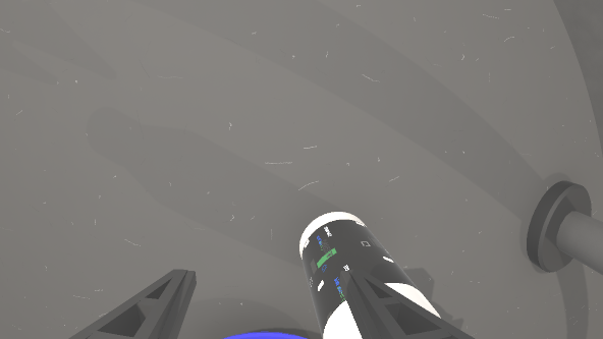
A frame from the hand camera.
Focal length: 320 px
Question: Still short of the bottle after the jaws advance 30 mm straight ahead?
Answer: Yes.

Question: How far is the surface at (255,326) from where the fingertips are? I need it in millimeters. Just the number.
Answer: 174

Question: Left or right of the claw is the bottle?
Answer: right

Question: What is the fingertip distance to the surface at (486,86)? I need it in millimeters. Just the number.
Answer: 219

